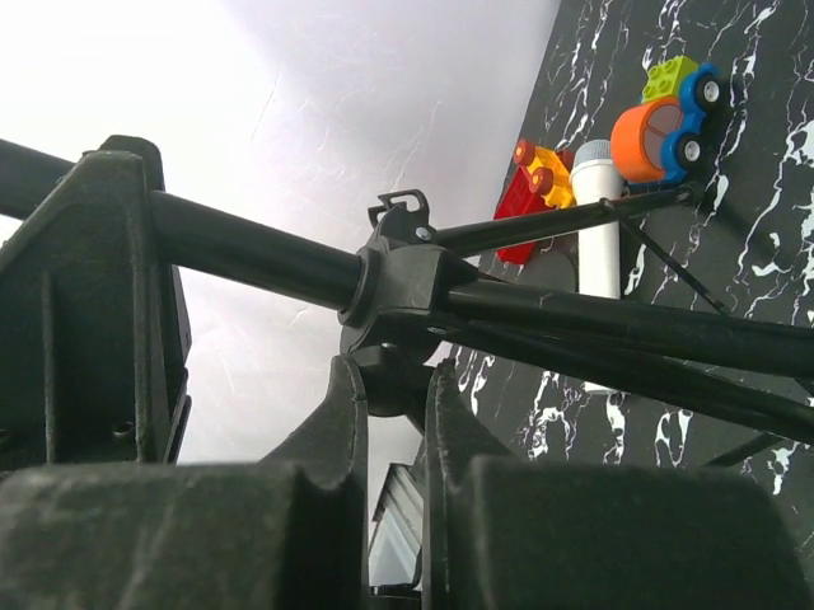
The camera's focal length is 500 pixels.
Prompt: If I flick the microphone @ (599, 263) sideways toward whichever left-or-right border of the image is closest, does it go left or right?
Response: right

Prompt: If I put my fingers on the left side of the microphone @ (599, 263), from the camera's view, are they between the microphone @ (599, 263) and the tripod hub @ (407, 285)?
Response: yes

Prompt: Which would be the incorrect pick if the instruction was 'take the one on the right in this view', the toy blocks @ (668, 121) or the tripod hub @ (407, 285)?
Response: the tripod hub

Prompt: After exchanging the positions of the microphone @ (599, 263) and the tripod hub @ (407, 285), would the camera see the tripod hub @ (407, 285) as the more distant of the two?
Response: yes

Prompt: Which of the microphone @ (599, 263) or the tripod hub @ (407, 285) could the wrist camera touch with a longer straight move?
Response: the microphone

